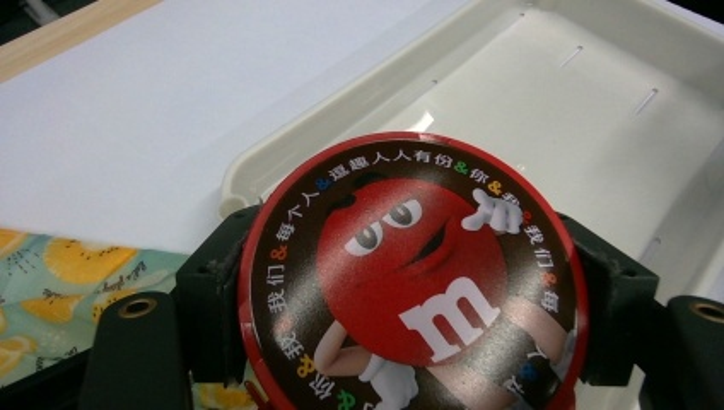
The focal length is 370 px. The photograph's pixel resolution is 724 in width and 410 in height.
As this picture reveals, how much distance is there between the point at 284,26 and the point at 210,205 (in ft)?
0.55

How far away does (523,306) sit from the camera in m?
0.07

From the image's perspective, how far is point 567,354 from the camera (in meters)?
0.07

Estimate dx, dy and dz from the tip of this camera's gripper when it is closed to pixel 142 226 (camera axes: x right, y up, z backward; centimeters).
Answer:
(-13.8, -0.5, -10.3)

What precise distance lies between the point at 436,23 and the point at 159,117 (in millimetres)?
226

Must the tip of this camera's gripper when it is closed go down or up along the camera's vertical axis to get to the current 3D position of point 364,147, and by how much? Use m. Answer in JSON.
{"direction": "up", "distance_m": 0.020}

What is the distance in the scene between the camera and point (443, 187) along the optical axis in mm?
79

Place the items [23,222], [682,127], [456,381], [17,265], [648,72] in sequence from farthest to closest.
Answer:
[648,72] → [682,127] → [23,222] → [17,265] → [456,381]

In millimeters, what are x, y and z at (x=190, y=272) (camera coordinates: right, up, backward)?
(-32, -12, -69)

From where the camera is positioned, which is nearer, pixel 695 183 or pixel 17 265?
pixel 17 265

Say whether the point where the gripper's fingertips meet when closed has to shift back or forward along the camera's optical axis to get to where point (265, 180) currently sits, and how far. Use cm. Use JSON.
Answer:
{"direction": "forward", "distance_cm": 10.1}

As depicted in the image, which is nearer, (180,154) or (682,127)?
(180,154)

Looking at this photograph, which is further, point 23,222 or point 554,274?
point 23,222

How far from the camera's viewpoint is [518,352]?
0.07 m

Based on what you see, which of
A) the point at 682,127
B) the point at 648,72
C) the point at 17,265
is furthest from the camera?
the point at 648,72

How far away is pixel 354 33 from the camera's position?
297 millimetres

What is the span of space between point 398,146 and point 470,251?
27 mm

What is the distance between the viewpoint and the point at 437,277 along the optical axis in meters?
0.07

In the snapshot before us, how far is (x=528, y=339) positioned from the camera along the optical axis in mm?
68

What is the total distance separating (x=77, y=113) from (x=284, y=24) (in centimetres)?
16.4

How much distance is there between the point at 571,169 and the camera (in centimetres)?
24.2

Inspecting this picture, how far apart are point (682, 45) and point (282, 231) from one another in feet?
1.12

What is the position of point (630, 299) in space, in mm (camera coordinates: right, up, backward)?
(50, -18, -68)

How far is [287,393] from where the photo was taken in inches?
2.49

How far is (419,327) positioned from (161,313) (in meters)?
0.05

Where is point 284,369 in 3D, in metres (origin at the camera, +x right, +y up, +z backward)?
(-0.014, -0.029, -0.064)

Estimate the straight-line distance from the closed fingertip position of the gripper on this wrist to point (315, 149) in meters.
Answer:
0.13
